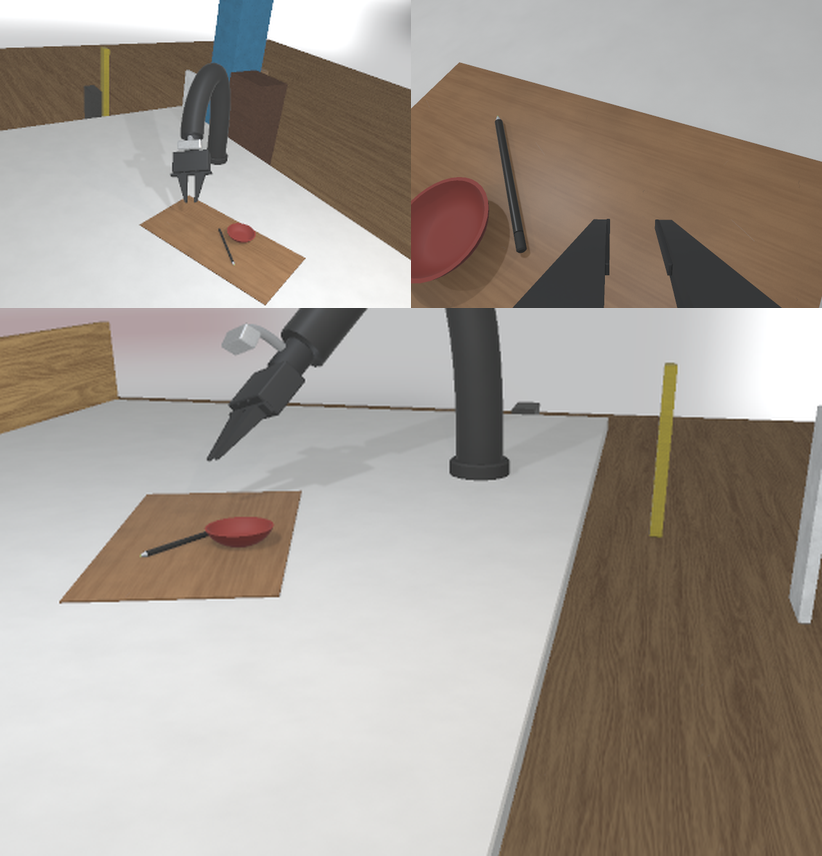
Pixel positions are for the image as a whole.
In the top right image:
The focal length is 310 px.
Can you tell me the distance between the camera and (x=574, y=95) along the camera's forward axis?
29.8 cm

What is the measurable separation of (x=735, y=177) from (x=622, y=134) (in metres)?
0.09

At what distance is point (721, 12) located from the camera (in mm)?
320

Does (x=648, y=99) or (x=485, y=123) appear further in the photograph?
(x=485, y=123)

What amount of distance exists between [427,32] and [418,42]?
0.02m

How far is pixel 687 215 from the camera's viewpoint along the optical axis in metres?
0.21

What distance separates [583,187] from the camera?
238mm

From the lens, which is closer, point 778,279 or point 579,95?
point 778,279

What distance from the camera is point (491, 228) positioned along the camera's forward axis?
23.6 cm

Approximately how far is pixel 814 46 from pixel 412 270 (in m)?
0.36

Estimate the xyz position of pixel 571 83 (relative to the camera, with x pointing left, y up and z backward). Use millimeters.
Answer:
(45, 70, -312)

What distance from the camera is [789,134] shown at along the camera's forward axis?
0.736 ft

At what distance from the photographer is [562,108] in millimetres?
291

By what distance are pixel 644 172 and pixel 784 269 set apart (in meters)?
0.11

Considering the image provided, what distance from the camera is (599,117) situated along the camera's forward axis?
27.4cm

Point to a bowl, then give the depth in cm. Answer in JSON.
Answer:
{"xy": [446, 227], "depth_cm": 24.2}

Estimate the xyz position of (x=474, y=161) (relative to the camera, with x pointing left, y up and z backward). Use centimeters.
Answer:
(12.7, -0.7, -28.0)

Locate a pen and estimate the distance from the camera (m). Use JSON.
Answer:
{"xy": [511, 188], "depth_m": 0.245}

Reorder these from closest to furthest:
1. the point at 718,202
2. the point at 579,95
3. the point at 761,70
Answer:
the point at 718,202
the point at 761,70
the point at 579,95
